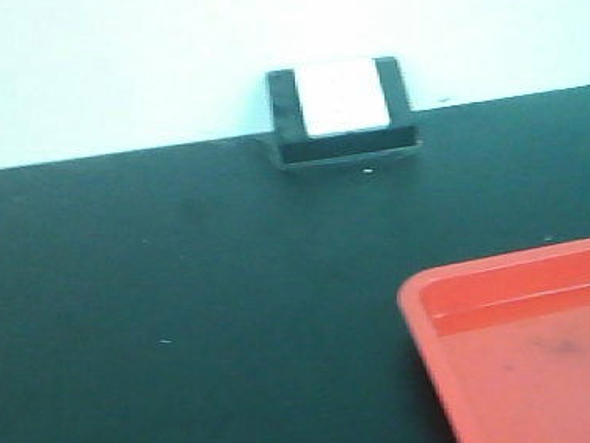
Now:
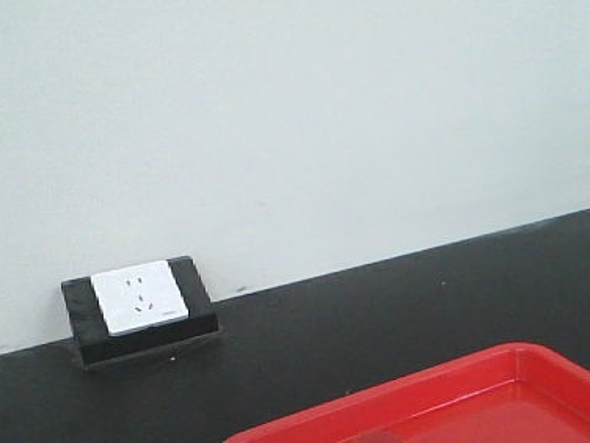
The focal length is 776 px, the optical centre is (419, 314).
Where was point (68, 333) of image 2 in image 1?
[268, 128]
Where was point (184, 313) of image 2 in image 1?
[385, 121]
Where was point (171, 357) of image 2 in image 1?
[368, 168]
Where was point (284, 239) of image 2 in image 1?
[498, 48]
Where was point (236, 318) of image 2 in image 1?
[436, 132]
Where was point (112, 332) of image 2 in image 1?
[311, 133]
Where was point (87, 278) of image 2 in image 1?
[290, 71]
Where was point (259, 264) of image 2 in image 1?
[467, 74]
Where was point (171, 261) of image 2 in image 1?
[377, 61]
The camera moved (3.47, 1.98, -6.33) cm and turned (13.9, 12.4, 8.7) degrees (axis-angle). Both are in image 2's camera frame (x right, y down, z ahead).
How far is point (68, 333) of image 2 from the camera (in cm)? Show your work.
Match in image 1: (268, 128)
Lens distortion: small
Without the rotation = (268, 128) rotated by (-13.9, -12.4, -8.7) degrees = (75, 353)
Disparity in y = 353 - 333 = 20 px
Pixels from centre = 353 - 314 = 39 px
Depth = (focal length * move down - pixels from centre * move ahead) / disparity = (776 * 1.98 - 39 * (-6.33)) / 20 = (1536.48 - (-246.87)) / 20 = 1783.35 / 20 = 89.2 cm
